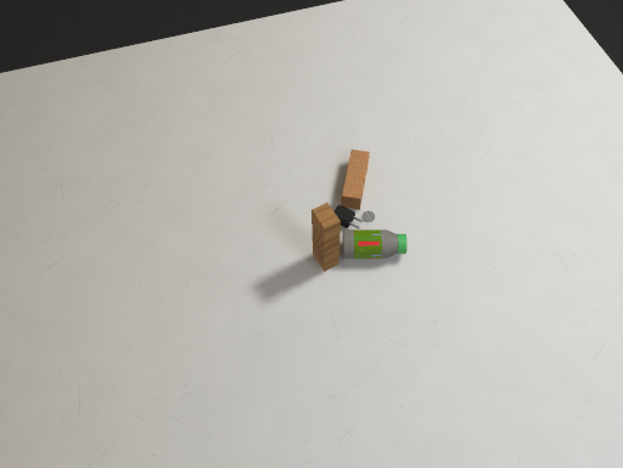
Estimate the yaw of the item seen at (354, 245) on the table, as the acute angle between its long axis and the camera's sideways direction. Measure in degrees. 0 degrees.
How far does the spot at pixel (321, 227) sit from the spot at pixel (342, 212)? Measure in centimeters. 14cm.
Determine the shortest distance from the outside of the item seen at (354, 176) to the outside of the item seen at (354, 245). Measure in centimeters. 5cm.
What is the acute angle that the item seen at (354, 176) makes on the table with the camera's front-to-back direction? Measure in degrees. 13 degrees.
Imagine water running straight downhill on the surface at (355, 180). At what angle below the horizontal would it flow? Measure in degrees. 1 degree.
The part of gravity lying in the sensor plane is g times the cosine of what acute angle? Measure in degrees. 60 degrees.
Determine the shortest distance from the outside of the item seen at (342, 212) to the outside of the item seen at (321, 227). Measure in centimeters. 4cm.
